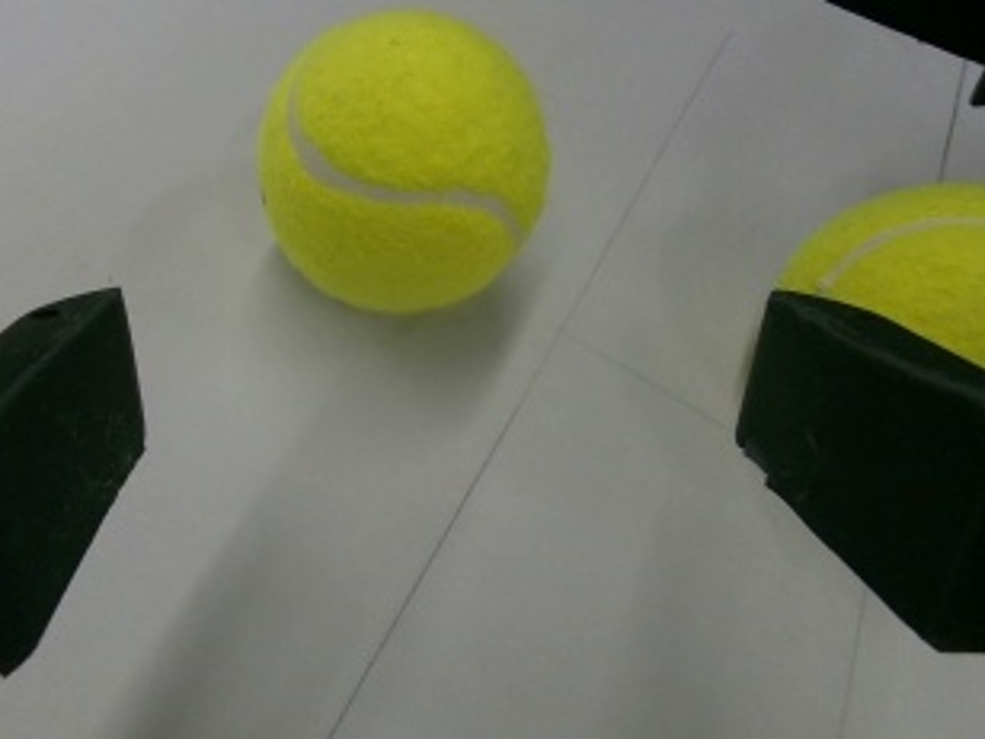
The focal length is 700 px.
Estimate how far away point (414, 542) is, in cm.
15.1
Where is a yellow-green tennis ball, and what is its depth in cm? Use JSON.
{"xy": [404, 135], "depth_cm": 13.1}
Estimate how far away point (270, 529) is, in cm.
14.7
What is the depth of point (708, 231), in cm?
22.1
